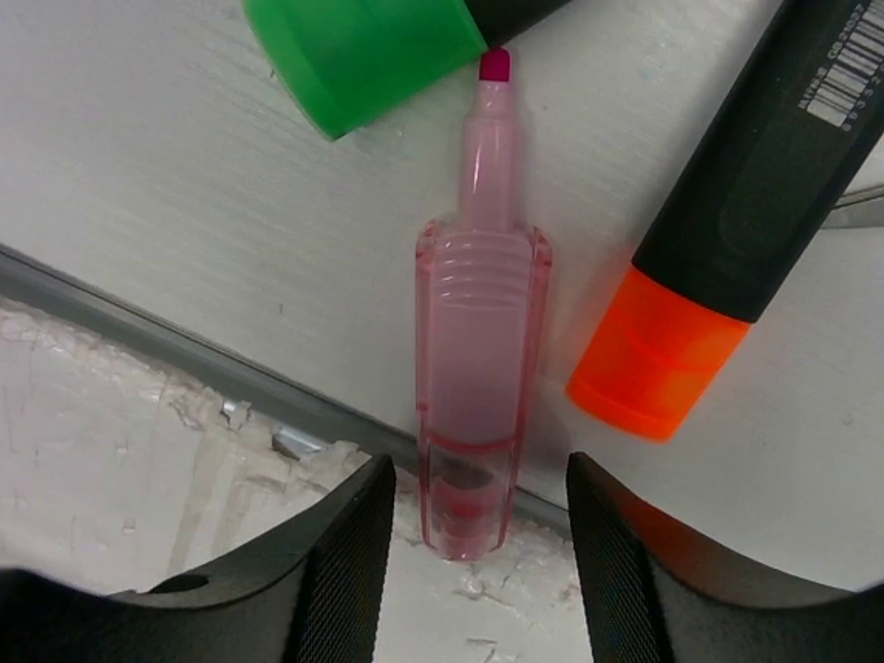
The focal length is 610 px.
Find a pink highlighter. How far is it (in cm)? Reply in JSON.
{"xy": [478, 373], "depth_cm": 12.5}
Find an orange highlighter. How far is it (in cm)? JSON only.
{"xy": [745, 232], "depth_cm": 10.6}
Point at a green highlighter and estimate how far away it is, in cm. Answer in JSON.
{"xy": [374, 37], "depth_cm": 9.5}
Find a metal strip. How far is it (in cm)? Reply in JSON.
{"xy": [152, 331], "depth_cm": 14.1}
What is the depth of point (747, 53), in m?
0.104
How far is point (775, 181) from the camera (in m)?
0.102
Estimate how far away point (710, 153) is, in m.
0.104
